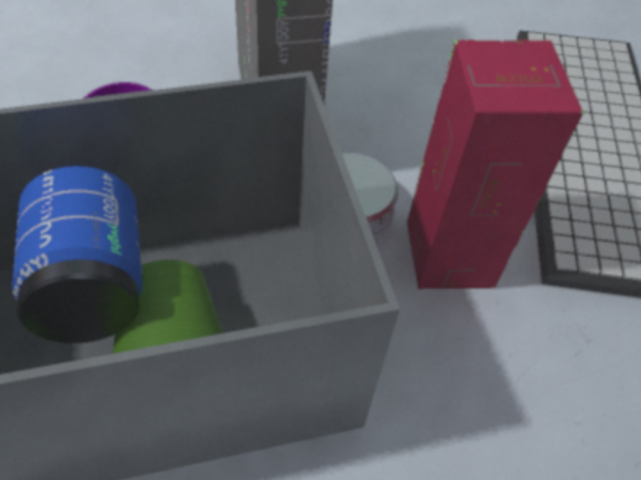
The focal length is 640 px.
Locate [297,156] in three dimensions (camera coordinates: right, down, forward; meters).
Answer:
(-0.019, -0.067, 0.513)

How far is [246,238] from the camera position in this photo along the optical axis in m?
0.569

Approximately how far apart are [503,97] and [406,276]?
0.203m

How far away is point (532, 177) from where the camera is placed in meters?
0.441

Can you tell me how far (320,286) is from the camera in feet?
1.735

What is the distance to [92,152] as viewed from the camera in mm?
456

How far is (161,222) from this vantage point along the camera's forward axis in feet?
1.757

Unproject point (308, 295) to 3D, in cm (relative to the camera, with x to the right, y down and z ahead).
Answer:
(-1.0, 4.7, 53.7)

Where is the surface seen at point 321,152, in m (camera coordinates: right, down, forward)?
(0.001, -0.060, 0.440)

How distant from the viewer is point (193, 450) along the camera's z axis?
1.407 ft

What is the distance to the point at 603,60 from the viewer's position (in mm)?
731

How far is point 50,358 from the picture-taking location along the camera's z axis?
48.9cm

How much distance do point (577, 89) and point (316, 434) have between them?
1.557 ft

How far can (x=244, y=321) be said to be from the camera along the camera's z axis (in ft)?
1.700

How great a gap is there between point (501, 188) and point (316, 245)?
0.152m
